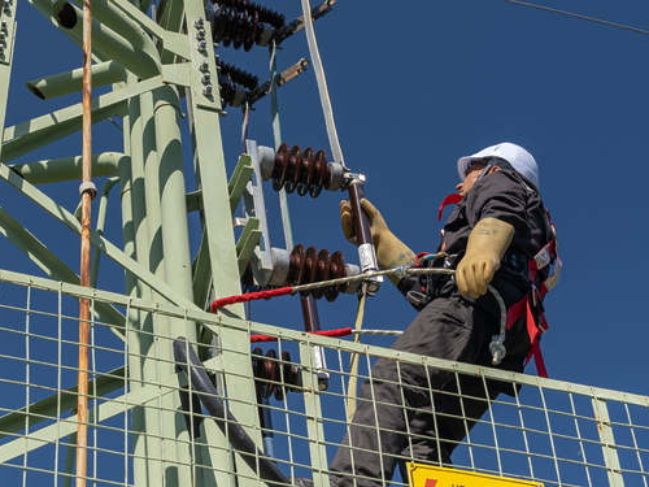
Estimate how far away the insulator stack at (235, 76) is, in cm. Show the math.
Edges: (216, 64), (258, 84)
Actual span ≈ 37.5 cm
Apparent span = √((258 - 216)² + (84 - 64)²) = 47 px
Focal length ≈ 1250 px
Depth = focal length · actual span / apparent span = 1250 · 37.5 / 47 = 997.3 cm
